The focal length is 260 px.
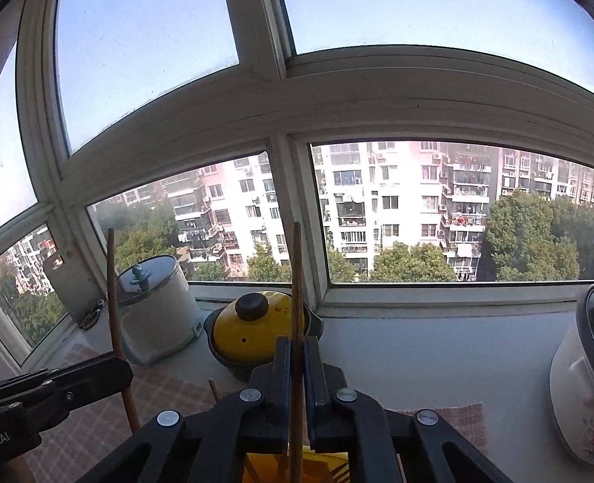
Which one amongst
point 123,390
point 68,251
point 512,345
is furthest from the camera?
point 68,251

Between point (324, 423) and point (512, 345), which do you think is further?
point (512, 345)

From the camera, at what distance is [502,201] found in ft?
1.199

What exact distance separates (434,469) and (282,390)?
5.4 centimetres

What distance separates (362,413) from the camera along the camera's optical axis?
66mm

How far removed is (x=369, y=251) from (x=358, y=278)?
6.6 centimetres

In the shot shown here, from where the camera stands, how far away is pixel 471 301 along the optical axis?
42.2 centimetres

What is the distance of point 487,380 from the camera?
28.3 cm

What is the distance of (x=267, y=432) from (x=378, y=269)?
18.41 inches

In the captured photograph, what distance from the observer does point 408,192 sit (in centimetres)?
41.5

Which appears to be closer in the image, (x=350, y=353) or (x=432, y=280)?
(x=350, y=353)

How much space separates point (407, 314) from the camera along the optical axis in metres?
0.452

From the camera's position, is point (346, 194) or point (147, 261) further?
point (147, 261)

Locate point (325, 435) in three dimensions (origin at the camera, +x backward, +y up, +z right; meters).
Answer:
(-0.061, -0.056, 0.009)

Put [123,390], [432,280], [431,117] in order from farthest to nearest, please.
[432,280] → [431,117] → [123,390]

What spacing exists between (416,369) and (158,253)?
649 mm

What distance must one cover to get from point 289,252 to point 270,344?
8.39 inches

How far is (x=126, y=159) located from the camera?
44.6 cm

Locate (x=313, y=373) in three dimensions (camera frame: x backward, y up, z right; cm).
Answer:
(-8.8, -4.8, 0.6)

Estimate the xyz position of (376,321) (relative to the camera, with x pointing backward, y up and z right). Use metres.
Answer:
(-0.457, -0.145, 0.149)

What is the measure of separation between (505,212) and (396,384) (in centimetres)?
36.1

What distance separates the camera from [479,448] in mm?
188

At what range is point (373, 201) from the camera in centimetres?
43.7
